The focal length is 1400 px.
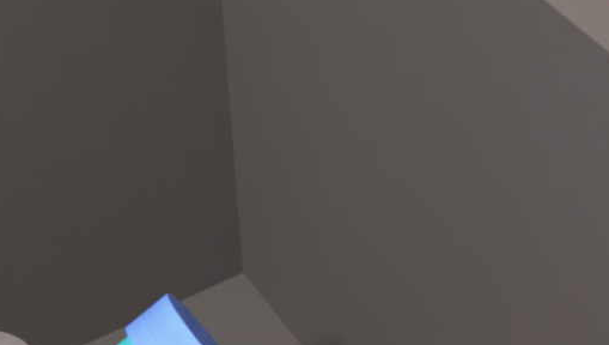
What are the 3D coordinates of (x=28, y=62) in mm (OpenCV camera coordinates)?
(-81, -32, 417)

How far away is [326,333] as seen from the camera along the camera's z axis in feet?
1.558

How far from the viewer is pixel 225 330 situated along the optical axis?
20.00 inches

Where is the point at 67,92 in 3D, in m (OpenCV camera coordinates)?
(-0.072, -0.024, 0.432)

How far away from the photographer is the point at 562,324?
1.083ft

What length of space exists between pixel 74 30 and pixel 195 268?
0.124 metres

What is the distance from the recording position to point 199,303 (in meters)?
0.518

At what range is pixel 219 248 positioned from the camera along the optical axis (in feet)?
1.683

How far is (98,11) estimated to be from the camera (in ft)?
1.377

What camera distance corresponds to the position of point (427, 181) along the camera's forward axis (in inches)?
14.34

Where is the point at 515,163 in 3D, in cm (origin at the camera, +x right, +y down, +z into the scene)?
(4.9, -0.2, 32.2)

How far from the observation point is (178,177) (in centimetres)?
48.0

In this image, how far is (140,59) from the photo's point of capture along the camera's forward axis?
1.441ft
